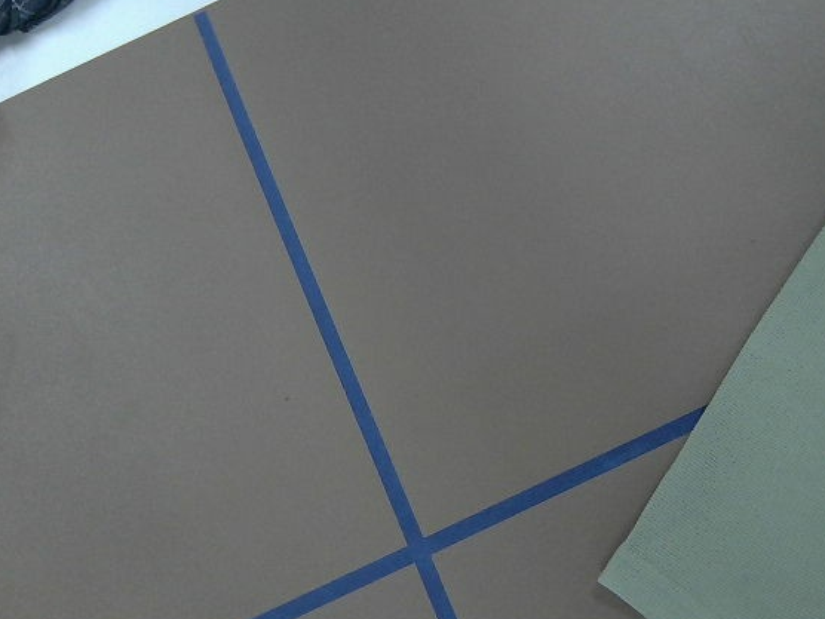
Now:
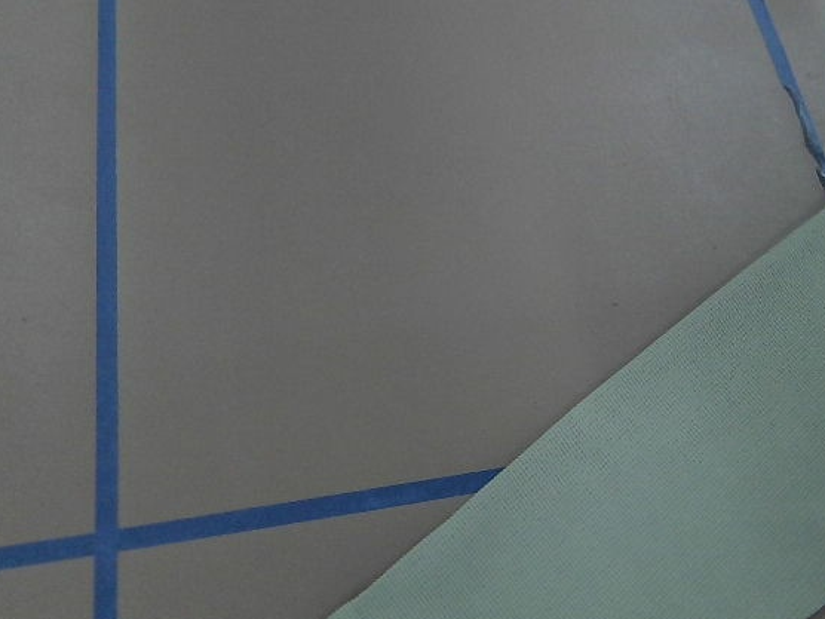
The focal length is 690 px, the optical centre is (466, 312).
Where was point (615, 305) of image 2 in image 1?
[755, 240]
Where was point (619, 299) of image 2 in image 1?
[757, 234]
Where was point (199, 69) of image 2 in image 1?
[336, 146]
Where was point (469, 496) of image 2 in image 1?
[687, 434]
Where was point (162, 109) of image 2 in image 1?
[321, 191]
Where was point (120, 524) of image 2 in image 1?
[424, 534]
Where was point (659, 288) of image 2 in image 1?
[789, 214]
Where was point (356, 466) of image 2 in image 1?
[588, 438]
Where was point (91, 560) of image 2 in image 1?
[414, 566]
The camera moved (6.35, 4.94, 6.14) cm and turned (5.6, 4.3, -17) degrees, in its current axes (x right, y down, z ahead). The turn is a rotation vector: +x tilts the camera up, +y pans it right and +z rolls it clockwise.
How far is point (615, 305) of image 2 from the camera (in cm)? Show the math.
Match in image 1: (755, 240)
Lens distortion: small
Corrected for the turn = (755, 240) rotated by (-5.6, -4.3, 17) degrees = (695, 385)
Disparity in x = 695 - 615 = 80 px
Pixels from centre = 695 - 466 = 229 px
Depth = (focal length * move right - pixels from centre * move ahead) / disparity = (690 * 6.35 - 229 * 6.14) / 80 = (4381.5 - 1406.06) / 80 = 2975.44 / 80 = 37.2 cm
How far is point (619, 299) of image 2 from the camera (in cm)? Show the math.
Match in image 1: (757, 234)
Lens distortion: small
Corrected for the turn = (757, 234) rotated by (-5.6, -4.3, 17) degrees = (698, 380)
Disparity in y = 380 - 299 = 81 px
Pixels from centre = 380 - 312 = 68 px
Depth = (focal length * move down - pixels from centre * move ahead) / disparity = (690 * 4.94 - 68 * 6.14) / 81 = (3408.6 - 417.52) / 81 = 2991.08 / 81 = 36.9 cm
